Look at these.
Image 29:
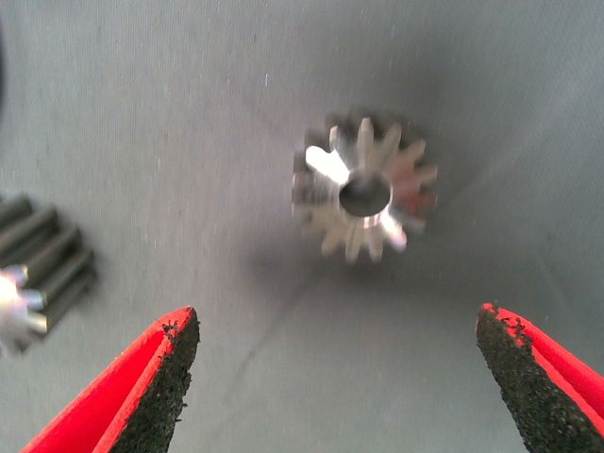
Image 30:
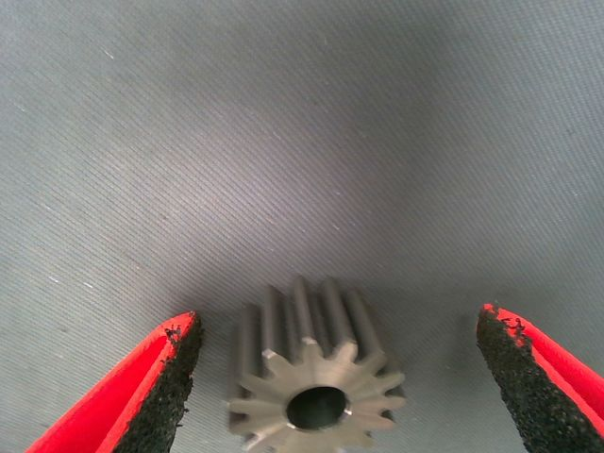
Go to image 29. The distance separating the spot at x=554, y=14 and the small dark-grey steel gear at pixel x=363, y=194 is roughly 8.0 centimeters.
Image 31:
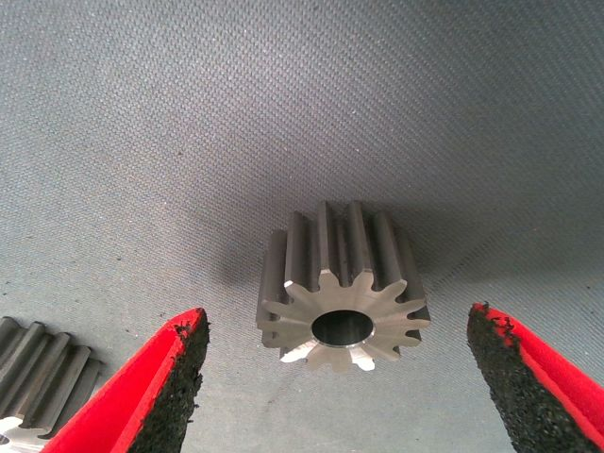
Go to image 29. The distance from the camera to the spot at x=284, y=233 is 14.0 centimeters.
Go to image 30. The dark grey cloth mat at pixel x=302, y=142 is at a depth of 8.2 centimeters.
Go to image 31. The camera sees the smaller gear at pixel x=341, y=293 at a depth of 7.9 centimeters.
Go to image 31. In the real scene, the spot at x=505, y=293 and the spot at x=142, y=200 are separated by 11.4 centimeters, point to point.
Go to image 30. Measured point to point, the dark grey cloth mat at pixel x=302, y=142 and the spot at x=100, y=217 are 4.9 centimeters apart.
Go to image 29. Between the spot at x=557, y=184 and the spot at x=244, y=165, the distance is 11.6 centimeters.
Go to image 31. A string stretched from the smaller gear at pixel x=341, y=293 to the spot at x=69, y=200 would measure 7.4 centimeters.
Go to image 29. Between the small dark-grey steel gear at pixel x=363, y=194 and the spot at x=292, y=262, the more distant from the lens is the spot at x=292, y=262.
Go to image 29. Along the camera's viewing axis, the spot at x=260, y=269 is 14.6 centimeters out.
